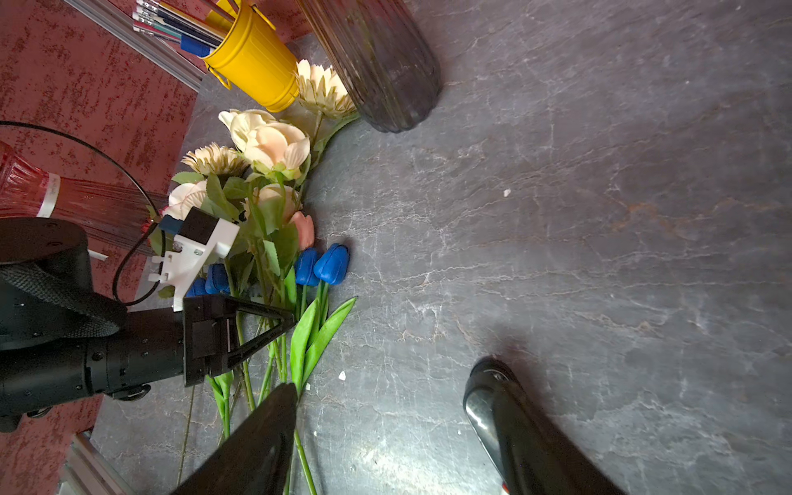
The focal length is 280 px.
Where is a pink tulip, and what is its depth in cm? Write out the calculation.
Position in the image: (303, 222)
Edges: (298, 211), (309, 246)
Apparent span = sqrt((309 - 298)^2 + (246 - 211)^2) = 37 px
Actual span ≈ 4.3 cm
Depth = focal length * actual span / apparent span = 280 * 4.3 / 37 = 32.5 cm
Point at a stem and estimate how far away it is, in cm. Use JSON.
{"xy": [301, 451], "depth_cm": 29.4}
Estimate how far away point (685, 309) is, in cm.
19.0
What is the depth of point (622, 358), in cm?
19.9
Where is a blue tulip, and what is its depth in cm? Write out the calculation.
Position in the image: (331, 265)
Edges: (322, 280), (347, 250)
Apparent span = sqrt((347 - 322)^2 + (280 - 250)^2) = 39 px
Actual span ≈ 4.1 cm
Depth = focal length * actual span / apparent span = 280 * 4.1 / 39 = 29.4 cm
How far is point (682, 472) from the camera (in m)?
0.174
